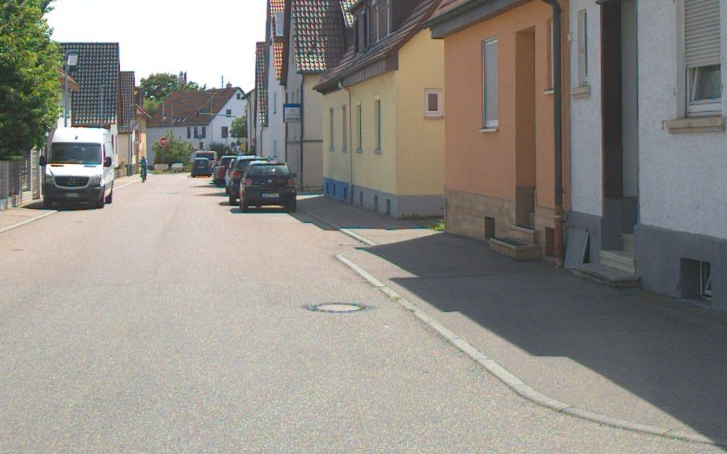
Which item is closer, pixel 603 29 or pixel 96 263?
pixel 603 29

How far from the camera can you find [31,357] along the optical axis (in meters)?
8.95

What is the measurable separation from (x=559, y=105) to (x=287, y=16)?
4323cm

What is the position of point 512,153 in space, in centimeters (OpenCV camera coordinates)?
(228, -108, 1796)

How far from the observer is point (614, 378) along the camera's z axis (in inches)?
323

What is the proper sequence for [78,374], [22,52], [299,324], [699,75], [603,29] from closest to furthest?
[78,374] < [299,324] < [699,75] < [603,29] < [22,52]

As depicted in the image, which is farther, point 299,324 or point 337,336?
point 299,324

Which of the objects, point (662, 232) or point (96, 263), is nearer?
point (662, 232)

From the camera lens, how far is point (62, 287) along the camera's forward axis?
13.8m

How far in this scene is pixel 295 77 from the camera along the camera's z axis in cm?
5490

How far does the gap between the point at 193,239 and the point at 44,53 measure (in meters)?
19.2

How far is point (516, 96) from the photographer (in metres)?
17.6

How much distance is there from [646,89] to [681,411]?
20.2 ft

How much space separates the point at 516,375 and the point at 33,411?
333 centimetres

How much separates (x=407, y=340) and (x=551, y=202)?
21.8 ft

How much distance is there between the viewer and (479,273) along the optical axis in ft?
49.0

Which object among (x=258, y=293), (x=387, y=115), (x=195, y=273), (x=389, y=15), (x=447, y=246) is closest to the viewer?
(x=258, y=293)

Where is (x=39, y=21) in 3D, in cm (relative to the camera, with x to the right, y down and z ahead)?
(-1086, -653, 3804)

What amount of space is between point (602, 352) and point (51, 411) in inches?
171

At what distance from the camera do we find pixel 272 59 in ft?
233

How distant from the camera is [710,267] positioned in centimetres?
1181

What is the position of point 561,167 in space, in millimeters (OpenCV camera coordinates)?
(2560, -735, 15197)

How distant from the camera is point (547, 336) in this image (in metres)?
9.97
